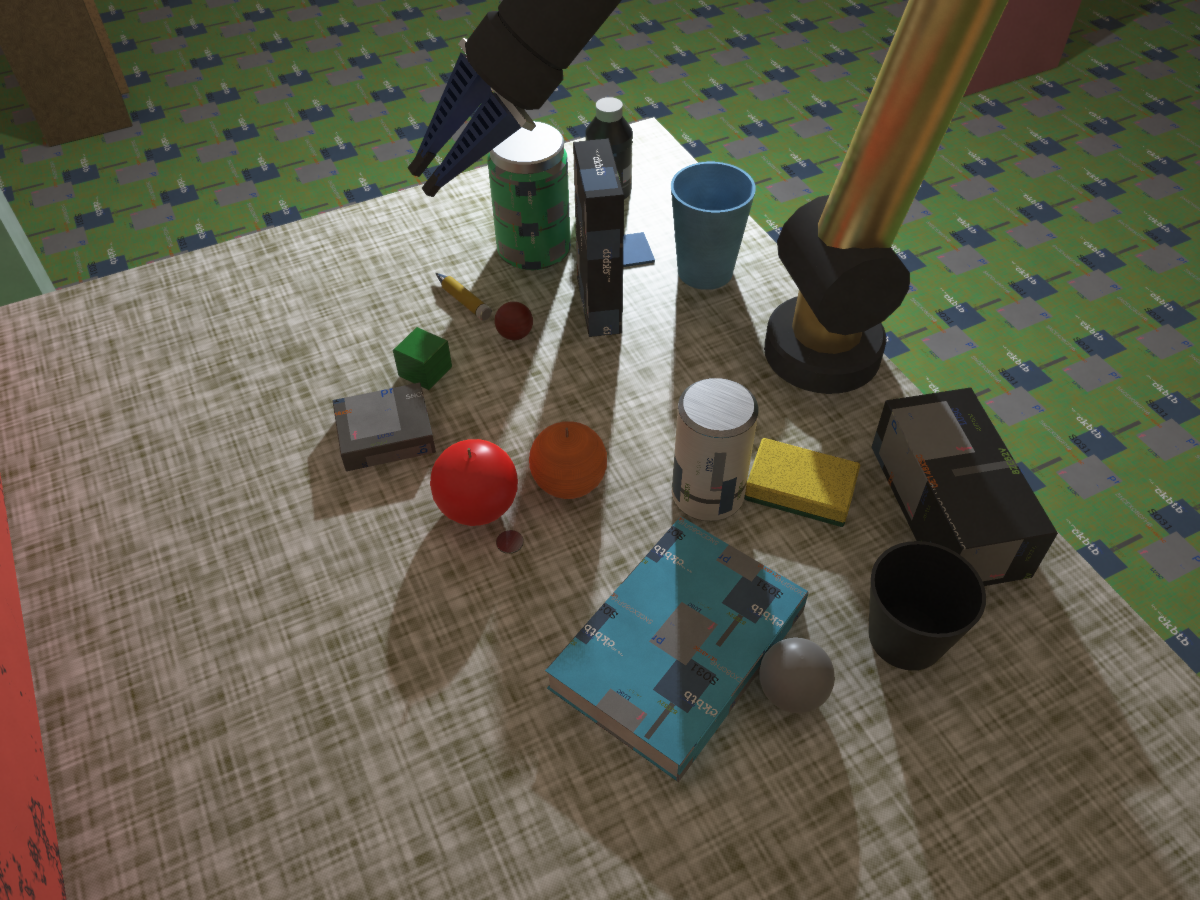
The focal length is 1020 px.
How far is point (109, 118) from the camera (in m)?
2.523
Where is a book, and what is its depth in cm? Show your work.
Location: (676, 645)
Endpoints: (608, 731), (739, 551)
Apparent size = sqrt((739 - 608)^2 + (731 - 551)^2) = 223 px
True size ≈ 18.6 cm
Distance from the camera = focal length * true size / apparent size = 1020 * 18.6 / 223 = 85.1 cm
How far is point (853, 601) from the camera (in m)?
0.854
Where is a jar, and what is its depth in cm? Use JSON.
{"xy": [531, 198], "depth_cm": 105.2}
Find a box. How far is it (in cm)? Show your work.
Location: (962, 484)
Endpoints: (904, 397), (1013, 580)
Apparent size = sqrt((1013 - 904)^2 + (580 - 397)^2) = 213 px
True size ≈ 18.3 cm
Distance from the camera = focal length * true size / apparent size = 1020 * 18.3 / 213 = 87.6 cm
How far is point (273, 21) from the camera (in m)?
2.908
